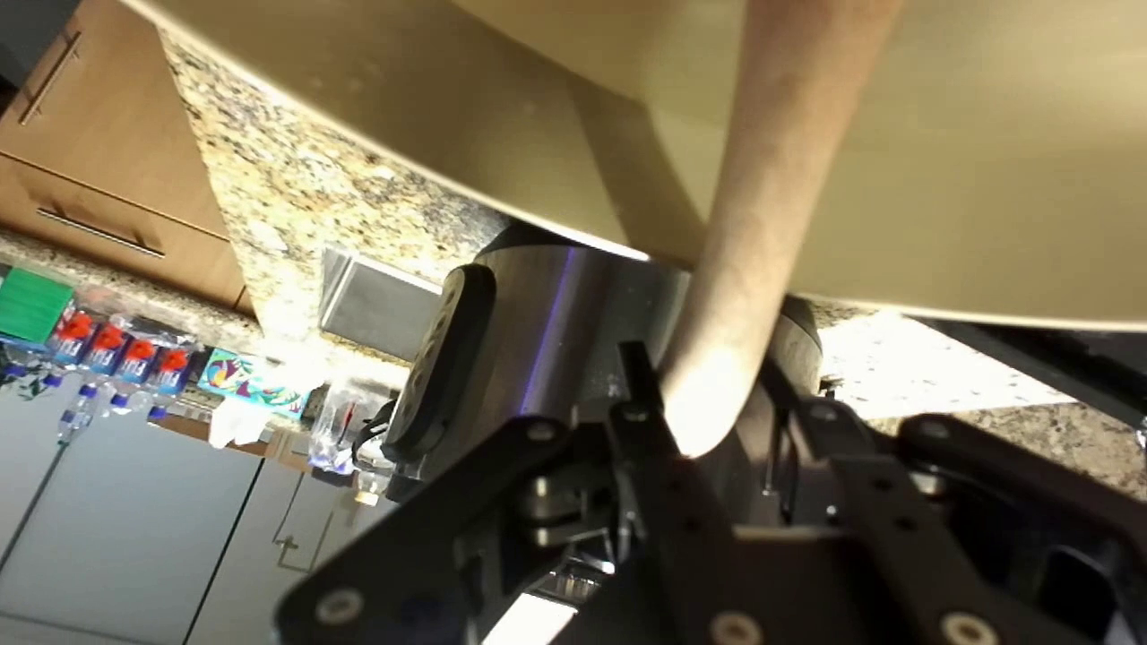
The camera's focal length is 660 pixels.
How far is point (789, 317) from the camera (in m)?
0.35
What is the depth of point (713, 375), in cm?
14.4
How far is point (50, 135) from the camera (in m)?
1.16
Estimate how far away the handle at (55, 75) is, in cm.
121.3
